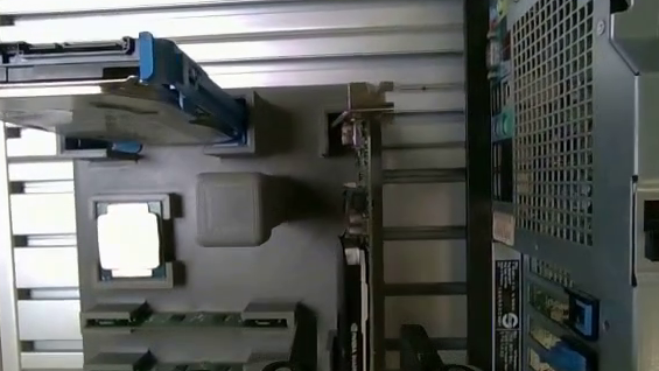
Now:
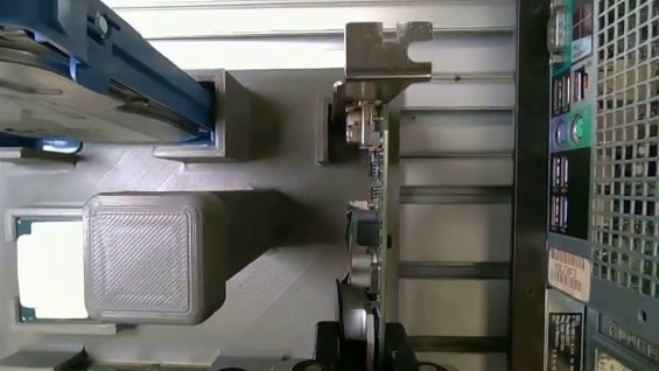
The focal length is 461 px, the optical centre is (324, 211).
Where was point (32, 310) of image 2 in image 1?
[109, 271]
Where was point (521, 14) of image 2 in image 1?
[468, 41]
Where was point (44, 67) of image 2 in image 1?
[162, 100]
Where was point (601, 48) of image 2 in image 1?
[516, 68]
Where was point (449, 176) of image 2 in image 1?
[420, 162]
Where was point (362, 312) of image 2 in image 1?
[357, 249]
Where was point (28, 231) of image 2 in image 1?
[105, 212]
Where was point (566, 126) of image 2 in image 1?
[499, 123]
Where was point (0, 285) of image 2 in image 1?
[83, 253]
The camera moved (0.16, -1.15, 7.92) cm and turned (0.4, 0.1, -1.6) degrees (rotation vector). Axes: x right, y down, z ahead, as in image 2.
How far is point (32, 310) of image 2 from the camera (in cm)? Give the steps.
Match in image 1: (109, 271)
Lens distortion: small
With the camera's turn undone = (109, 271) rotated by (-0.4, -0.1, 1.6) degrees = (106, 268)
Shift in x = 106 - 32 = 74 px
Pixels from centre = 106 - 324 = -218 px
Depth = (focal length * move right - pixels from centre * move ahead) / shift = (461 * 0.16 - (-218) * 7.92) / 74 = (73.76 - (-1726.56)) / 74 = 1800.32 / 74 = 24.3 cm
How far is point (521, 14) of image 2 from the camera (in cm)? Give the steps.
Match in image 1: (468, 41)
Lens distortion: small
With the camera's turn undone = (468, 41) rotated by (-0.4, -0.1, 1.6) degrees = (471, 49)
Shift in x = 471 - 521 = -50 px
Pixels from centre = 471 - 324 = 147 px
Depth = (focal length * move right - pixels from centre * move ahead) / shift = (461 * 0.16 - 147 * 7.92) / (-50) = (73.76 - 1164.24) / (-50) = -1090.48 / (-50) = 21.8 cm
